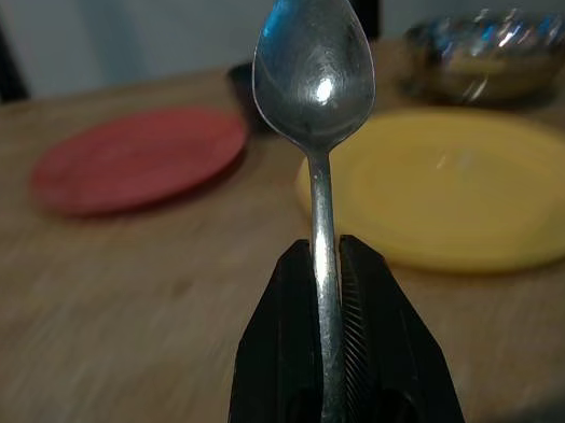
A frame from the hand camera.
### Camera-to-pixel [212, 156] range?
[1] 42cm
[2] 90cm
[1]

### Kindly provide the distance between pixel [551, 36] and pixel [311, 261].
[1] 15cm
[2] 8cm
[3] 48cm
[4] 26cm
[3]

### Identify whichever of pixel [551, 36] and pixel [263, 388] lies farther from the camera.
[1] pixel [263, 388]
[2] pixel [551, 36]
[2]

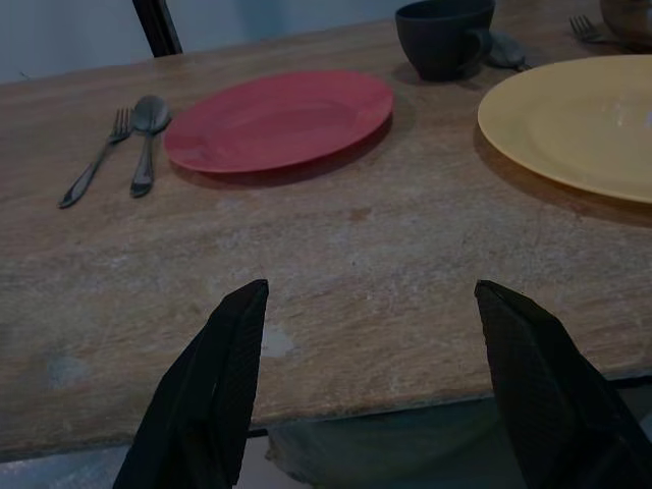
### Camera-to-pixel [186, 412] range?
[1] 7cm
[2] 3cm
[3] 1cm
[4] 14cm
[1]

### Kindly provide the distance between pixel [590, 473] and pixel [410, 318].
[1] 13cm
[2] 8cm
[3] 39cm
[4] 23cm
[1]

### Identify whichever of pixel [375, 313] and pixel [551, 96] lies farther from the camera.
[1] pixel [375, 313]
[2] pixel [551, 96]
[2]

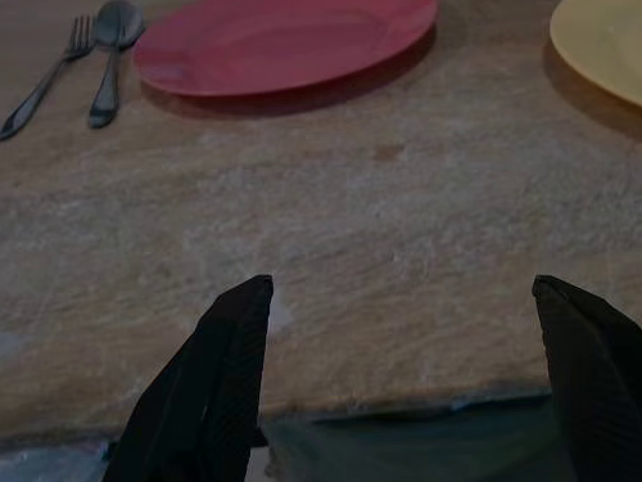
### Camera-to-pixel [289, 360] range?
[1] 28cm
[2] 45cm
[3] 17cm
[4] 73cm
[3]

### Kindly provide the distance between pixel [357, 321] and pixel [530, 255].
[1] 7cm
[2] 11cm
[1]

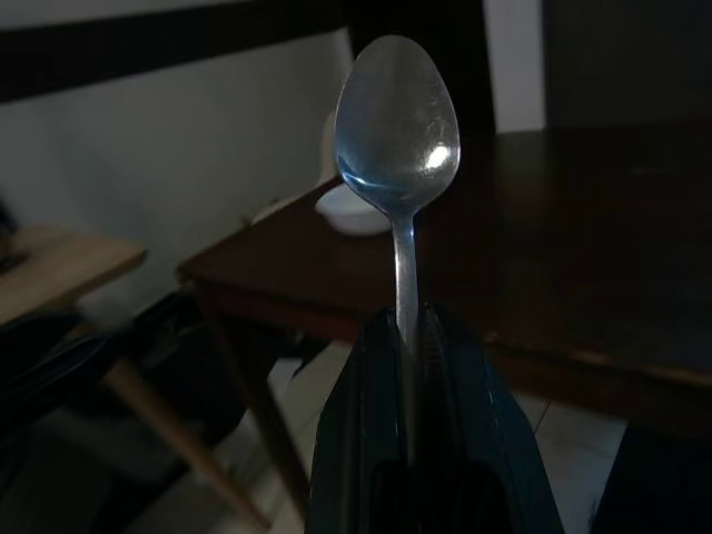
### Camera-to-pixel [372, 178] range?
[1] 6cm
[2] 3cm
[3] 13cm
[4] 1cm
[3]

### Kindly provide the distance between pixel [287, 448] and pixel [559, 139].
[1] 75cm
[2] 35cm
[1]

